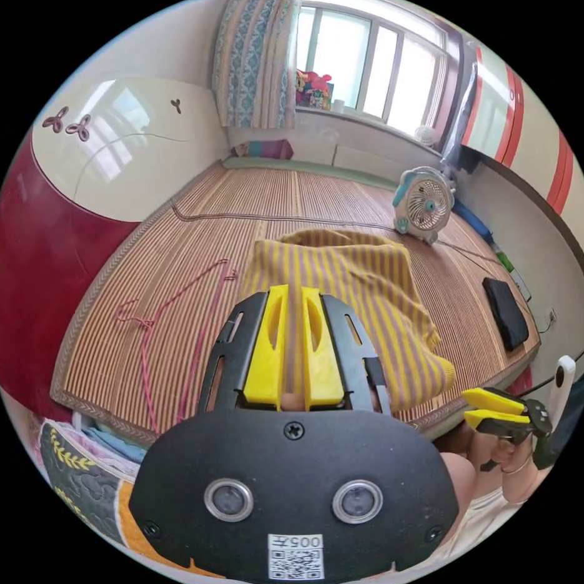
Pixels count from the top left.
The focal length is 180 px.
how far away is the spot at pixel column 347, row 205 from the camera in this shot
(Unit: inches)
28.7
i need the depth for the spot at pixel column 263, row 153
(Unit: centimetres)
116.8
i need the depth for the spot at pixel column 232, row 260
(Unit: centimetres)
43.3
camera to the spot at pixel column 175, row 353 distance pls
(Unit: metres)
0.271
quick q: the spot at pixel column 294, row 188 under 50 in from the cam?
yes
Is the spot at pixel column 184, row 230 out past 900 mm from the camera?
no
